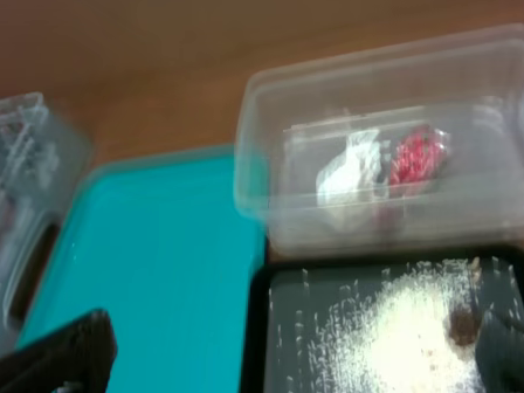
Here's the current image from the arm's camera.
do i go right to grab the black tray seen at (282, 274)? no
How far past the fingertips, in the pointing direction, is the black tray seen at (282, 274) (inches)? around 11 inches
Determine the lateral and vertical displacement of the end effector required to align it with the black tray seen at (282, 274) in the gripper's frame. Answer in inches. 1 inch left and 7 inches down
